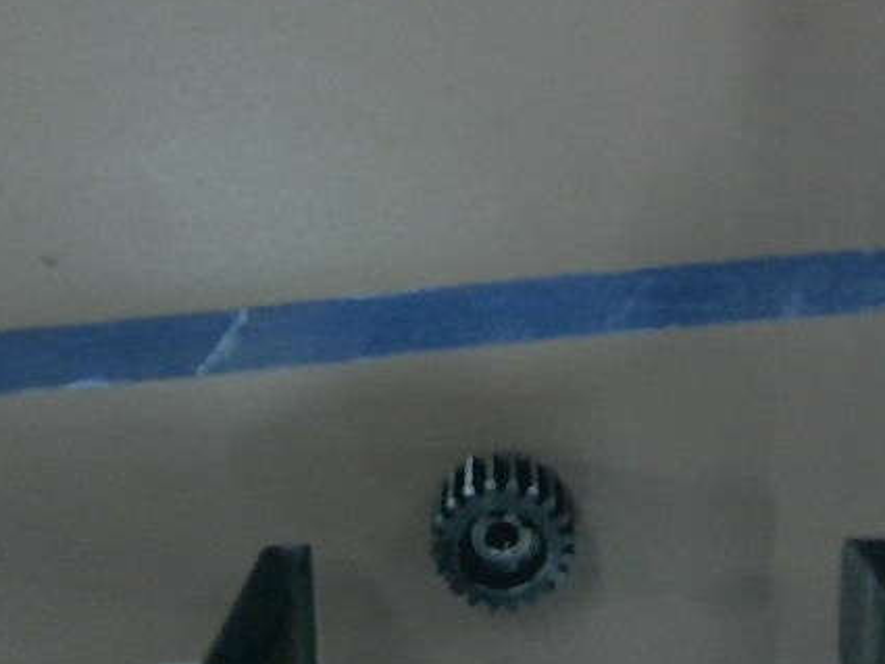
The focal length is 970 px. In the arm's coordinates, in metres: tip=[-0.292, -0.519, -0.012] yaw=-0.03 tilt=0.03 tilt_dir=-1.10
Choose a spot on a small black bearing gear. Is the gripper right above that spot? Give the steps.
Small black bearing gear: pixel (502, 525)
Where the gripper would land: (571, 572)
Error right in the image ≈ -0.011 m
Error up in the image ≈ 0.014 m
Image right, in the arm's axes = (cos(yaw), sin(yaw)) = (cos(-0.03), sin(-0.03)) = (1.000, -0.030)
Image up, in the arm's axes = (-sin(yaw), cos(yaw)) = (0.030, 1.000)
Move = error right * image right + error up * image up = -0.011 * (1.000, -0.030) + 0.014 * (0.030, 1.000) = (-0.011, 0.014) m
New position = tip + move = (-0.292, -0.519) + (-0.011, 0.014) = (-0.303, -0.505) m
Length of the move = sqrt((-0.011)^2 + 0.014^2) = 0.018 m
Lined up (within 0.02 m)? 0.018 < 0.02, so yes
